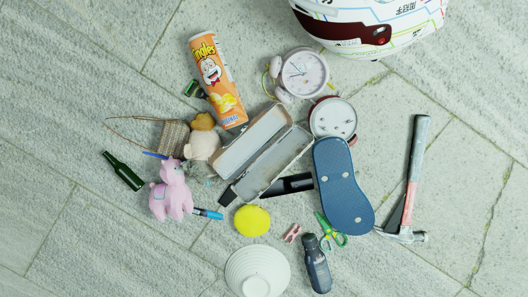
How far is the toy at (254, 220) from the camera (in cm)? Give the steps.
Edges: (233, 220), (270, 220)
True size across the line of sight ≈ 9.4 cm
Apparent size = 270 - 233 = 37 px
Focal length ≈ 380 px
Depth = focal length · true size / apparent size = 380 · 9.4 / 37 = 96.5 cm
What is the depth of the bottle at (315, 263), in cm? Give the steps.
Edges: (306, 232), (325, 293)
True size across the line of sight ≈ 16.3 cm
Apparent size = √((325 - 306)² + (293 - 232)²) = 64 px
Depth = focal length · true size / apparent size = 380 · 16.3 / 64 = 96.8 cm
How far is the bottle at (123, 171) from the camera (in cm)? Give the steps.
Edges: (104, 151), (140, 187)
True size across the line of sight ≈ 12.7 cm
Apparent size = √((140 - 104)² + (187 - 151)²) = 51 px
Depth = focal length · true size / apparent size = 380 · 12.7 / 51 = 94.6 cm
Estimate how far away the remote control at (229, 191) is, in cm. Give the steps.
Edges: (247, 171), (223, 206)
True size across the line of sight ≈ 10.6 cm
Apparent size = √((247 - 223)² + (206 - 171)²) = 42 px
Depth = focal length · true size / apparent size = 380 · 10.6 / 42 = 95.9 cm
